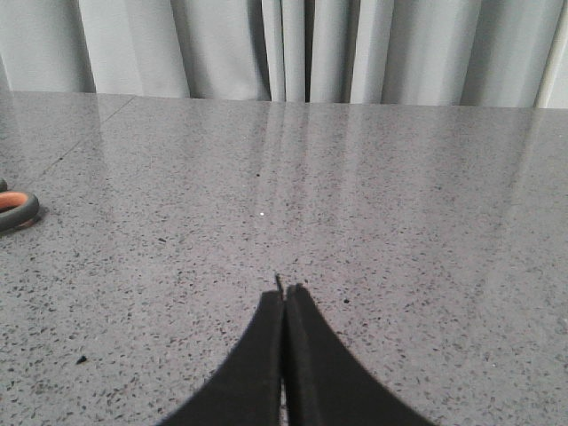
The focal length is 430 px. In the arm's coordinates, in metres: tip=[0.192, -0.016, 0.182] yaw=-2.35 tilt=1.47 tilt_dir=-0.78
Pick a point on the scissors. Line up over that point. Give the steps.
Scissors: pixel (19, 206)
Where the gripper would land: below the image
Error right in the image ≈ -0.178 m
Error up in the image ≈ 0.173 m
Image right, in the arm's axes = (cos(yaw), sin(yaw)) = (cos(-2.35), sin(-2.35)) = (-0.703, -0.711)
Image up, in the arm's axes = (-sin(yaw), cos(yaw)) = (0.711, -0.703)
Move = error right × image right + error up × image up = -0.178 × (-0.703, -0.711) + 0.173 × (0.711, -0.703) = (0.248, 0.005) m
New position = tip + move = (0.192, -0.016) + (0.248, 0.005) = (0.440, -0.011) m
Distance to move = √(0.248² + 0.005²) = 0.248 m
Lined up before moving (within 0.02 m)? 0.248 ≥ 0.02, so no
